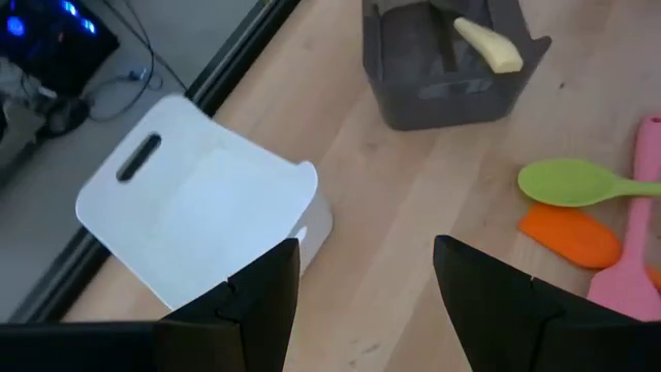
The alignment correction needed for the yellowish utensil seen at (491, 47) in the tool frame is 10.2cm right and 7.0cm up.
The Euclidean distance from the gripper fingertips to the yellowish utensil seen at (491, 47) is 20.2cm.
